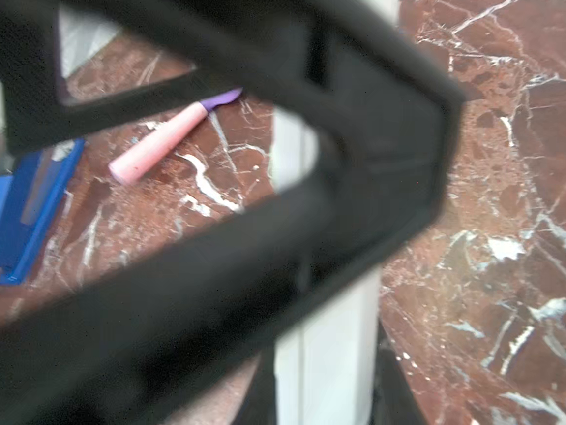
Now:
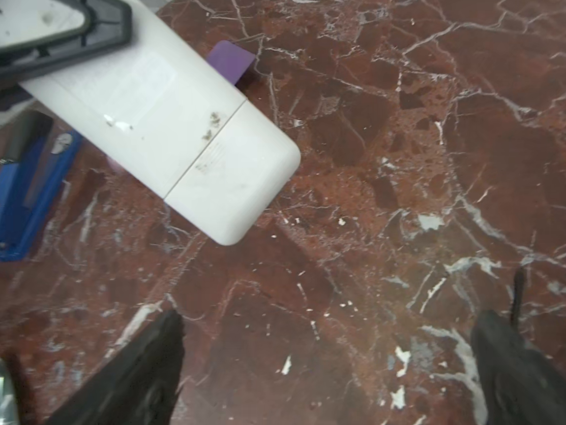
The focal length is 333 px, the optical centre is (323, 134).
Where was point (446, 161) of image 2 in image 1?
[520, 168]
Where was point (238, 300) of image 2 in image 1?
hidden
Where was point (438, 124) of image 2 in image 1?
[505, 120]
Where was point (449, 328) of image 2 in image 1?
[544, 397]
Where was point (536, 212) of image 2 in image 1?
out of view
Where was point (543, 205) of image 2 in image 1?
out of view
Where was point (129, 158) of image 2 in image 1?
moved
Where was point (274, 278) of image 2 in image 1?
hidden
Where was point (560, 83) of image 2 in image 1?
out of view
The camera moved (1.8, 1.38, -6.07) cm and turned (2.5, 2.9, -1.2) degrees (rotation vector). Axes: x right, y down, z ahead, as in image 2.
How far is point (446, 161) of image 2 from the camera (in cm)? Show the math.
Match in image 1: (520, 168)
Lens distortion: small
With the camera's turn undone = (520, 168) rotated by (-2.5, -2.9, 1.2) degrees = (498, 185)
Parallax in x = 498 - 446 = 52 px
Pixels from centre = 498 - 323 = 175 px
Depth = (focal length * move right - pixels from centre * move ahead) / parallax = (333 * 1.8 - 175 * (-6.07)) / 52 = (599.4 - (-1062.25)) / 52 = 1661.65 / 52 = 32.0 cm
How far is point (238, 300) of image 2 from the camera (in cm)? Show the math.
Match in image 1: hidden, so can't triangulate
Depth by eye: about 28.3 cm
